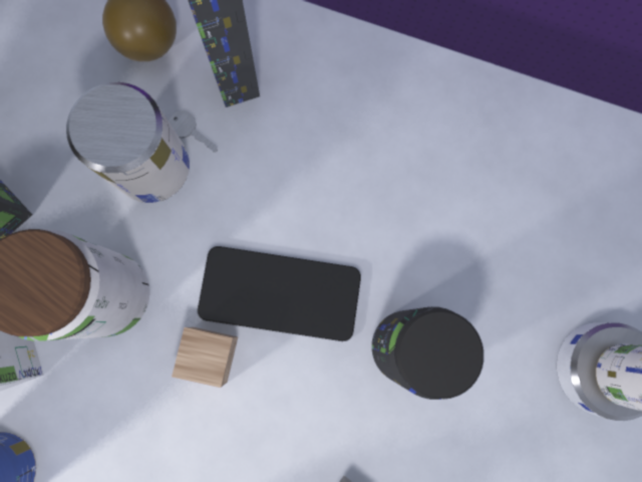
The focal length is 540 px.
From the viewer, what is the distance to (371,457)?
0.49 metres

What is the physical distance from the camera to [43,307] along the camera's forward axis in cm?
35.1

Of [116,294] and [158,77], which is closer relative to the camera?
[116,294]

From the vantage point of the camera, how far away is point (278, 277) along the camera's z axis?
0.50 m

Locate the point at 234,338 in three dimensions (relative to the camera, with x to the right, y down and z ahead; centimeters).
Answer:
(-7.6, 8.6, 47.2)

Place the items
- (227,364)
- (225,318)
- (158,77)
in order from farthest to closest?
(158,77) → (225,318) → (227,364)

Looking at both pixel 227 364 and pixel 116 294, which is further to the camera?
pixel 227 364

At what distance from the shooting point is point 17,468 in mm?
444

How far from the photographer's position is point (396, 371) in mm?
393

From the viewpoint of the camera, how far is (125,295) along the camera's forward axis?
431 mm

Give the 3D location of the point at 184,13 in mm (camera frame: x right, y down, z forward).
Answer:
(-139, -231, 548)

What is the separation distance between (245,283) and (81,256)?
0.17 meters

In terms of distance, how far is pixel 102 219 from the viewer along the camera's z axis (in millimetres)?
513

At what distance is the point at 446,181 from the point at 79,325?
351 millimetres

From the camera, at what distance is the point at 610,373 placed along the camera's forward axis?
44.6 cm

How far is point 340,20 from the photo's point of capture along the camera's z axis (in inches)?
21.77

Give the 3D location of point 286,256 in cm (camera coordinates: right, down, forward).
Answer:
(-3.3, 1.5, 50.7)

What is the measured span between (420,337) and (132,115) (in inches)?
10.77

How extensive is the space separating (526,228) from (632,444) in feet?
0.72

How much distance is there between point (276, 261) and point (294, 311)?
0.163ft

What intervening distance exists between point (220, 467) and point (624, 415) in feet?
1.17

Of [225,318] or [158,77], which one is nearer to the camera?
[225,318]

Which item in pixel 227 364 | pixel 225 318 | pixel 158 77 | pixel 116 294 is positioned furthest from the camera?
pixel 158 77
